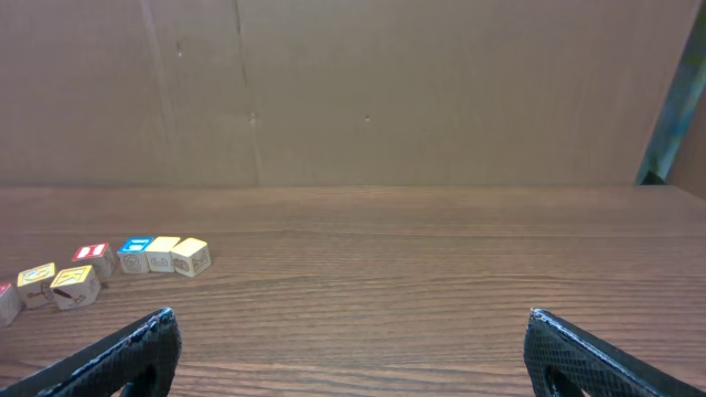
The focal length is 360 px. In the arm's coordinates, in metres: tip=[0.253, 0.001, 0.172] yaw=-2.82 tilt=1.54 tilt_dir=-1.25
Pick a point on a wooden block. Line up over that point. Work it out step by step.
Wooden block: at (35, 277)
Going straight down, the gripper lands: below the picture
Gap right in the picture ≈ -0.324 m
Gap up in the picture ≈ 0.215 m
Picture right, in the arm's axes = (cos(yaw), sin(yaw)) = (cos(-2.82), sin(-2.82)) = (-0.949, -0.316)
Picture up, in the arm's axes = (-sin(yaw), cos(yaw)) = (0.316, -0.949)
Move = gap right · picture right + gap up · picture up = -0.324 · (-0.949, -0.316) + 0.215 · (0.316, -0.949) = (0.375, -0.102) m
Goal = tip + move = (0.253, 0.001) + (0.375, -0.102) = (0.628, -0.101) m
Distance to move = √(0.375² + (-0.102)²) = 0.389 m
Lined up already (within 0.02 m)? 0.389 ≥ 0.02, so no
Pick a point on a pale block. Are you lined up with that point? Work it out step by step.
Pale block: at (77, 282)
Going straight down, the gripper lands: below the picture
Gap right in the picture ≈ -0.276 m
Gap up in the picture ≈ 0.209 m
Picture right, in the arm's axes = (cos(yaw), sin(yaw)) = (cos(-2.82), sin(-2.82)) = (-0.949, -0.316)
Picture up, in the arm's axes = (-sin(yaw), cos(yaw)) = (0.316, -0.949)
Move = gap right · picture right + gap up · picture up = -0.276 · (-0.949, -0.316) + 0.209 · (0.316, -0.949) = (0.328, -0.111) m
Goal = tip + move = (0.253, 0.001) + (0.328, -0.111) = (0.581, -0.110) m
Distance to move = √(0.328² + (-0.111)²) = 0.346 m
Lined up (within 0.02 m)? 0.346 ≥ 0.02, so no
